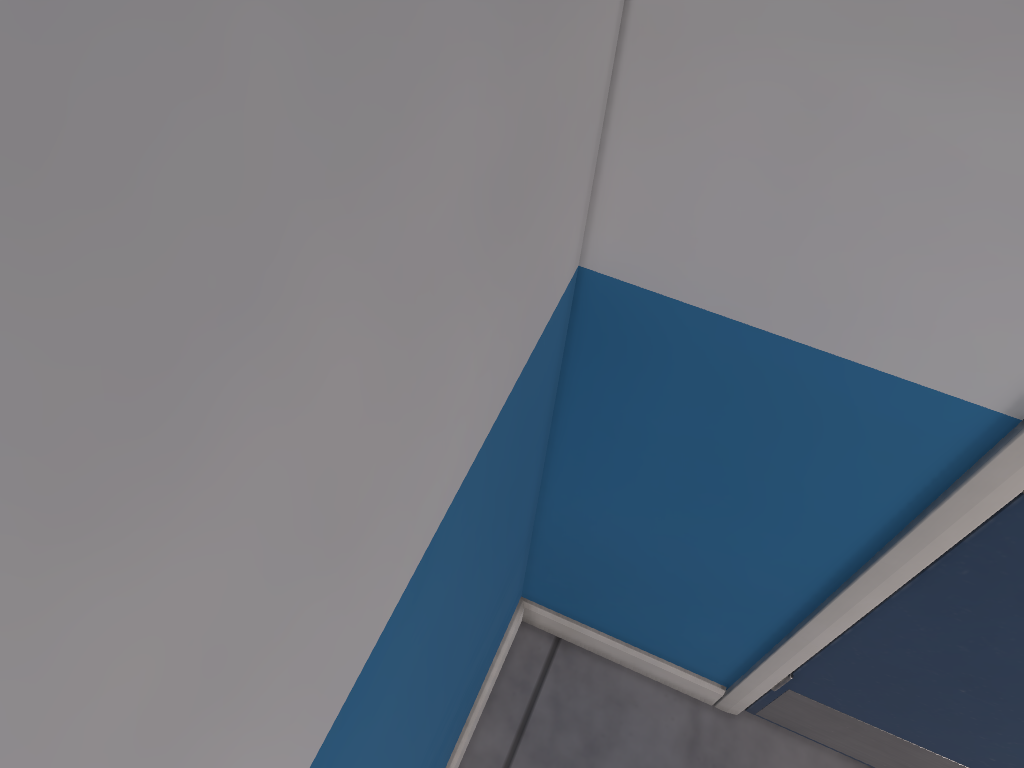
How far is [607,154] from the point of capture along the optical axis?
0.702m

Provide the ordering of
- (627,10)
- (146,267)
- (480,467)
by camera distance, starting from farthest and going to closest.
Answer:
(480,467)
(627,10)
(146,267)

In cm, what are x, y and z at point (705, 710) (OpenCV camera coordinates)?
(40.3, 67.9, 162.7)

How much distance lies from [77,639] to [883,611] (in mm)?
1115

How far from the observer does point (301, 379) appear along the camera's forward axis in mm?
312

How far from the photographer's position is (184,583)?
28.3 cm

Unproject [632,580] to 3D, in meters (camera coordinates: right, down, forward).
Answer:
(0.210, 0.342, 1.360)

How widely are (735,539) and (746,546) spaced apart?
0.020 meters

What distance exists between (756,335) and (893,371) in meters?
0.132

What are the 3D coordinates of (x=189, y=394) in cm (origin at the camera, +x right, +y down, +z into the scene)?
(-10.0, 0.3, 24.3)

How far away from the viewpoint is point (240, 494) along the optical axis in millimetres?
299

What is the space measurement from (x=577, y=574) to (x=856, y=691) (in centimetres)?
51.0

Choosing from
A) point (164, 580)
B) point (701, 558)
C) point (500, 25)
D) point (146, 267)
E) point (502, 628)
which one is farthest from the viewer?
point (502, 628)

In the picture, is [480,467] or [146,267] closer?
[146,267]

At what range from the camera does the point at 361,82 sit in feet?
0.892

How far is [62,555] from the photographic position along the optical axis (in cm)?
21.4

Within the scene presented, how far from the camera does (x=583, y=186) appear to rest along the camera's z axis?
0.698 m

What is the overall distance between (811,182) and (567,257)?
225mm

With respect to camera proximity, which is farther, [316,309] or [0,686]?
[316,309]

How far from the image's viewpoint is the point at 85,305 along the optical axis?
0.619ft

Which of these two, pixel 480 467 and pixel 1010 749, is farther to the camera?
pixel 1010 749

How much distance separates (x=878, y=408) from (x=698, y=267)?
0.244 meters

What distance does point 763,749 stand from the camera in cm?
158.9
